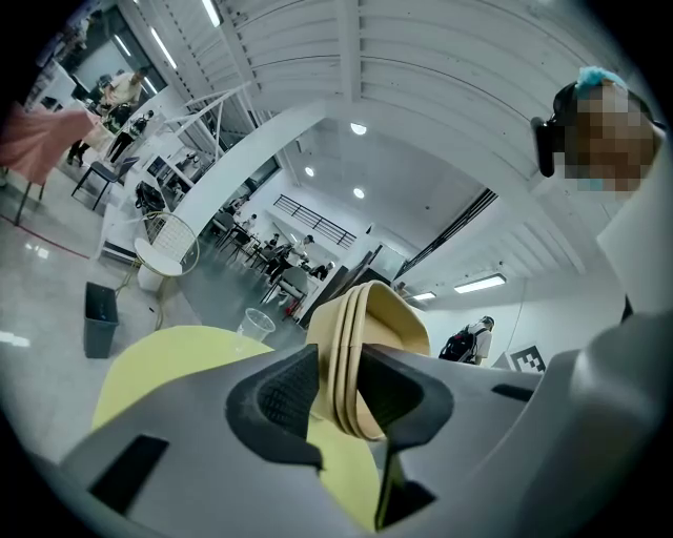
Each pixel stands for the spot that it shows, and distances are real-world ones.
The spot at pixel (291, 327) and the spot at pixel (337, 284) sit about 1.1 m from each other.
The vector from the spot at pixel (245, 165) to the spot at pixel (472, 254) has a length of 3.2 m.
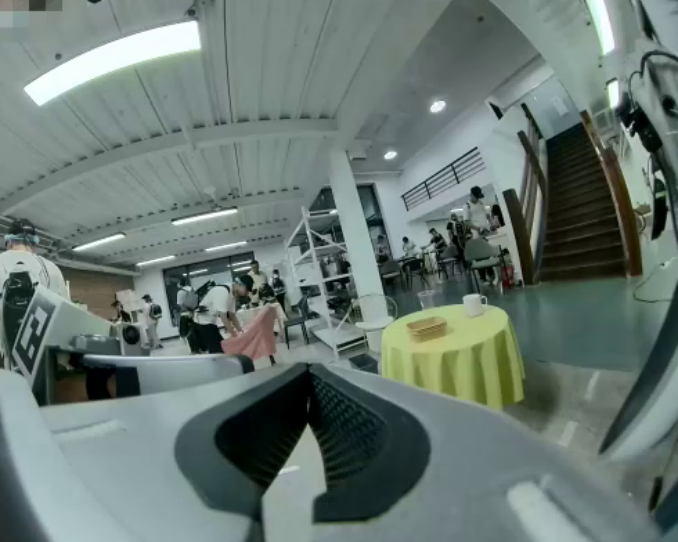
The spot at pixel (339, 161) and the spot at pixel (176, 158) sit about 2.1 m from each other.
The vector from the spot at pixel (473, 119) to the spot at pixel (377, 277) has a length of 6.6 m.
